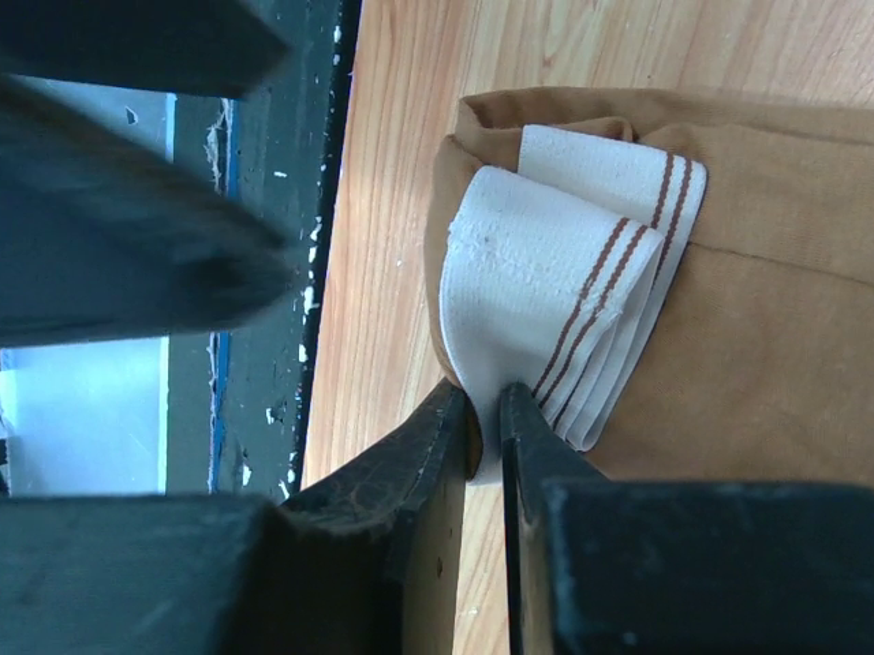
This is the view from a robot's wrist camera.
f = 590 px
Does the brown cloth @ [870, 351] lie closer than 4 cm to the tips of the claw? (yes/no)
No
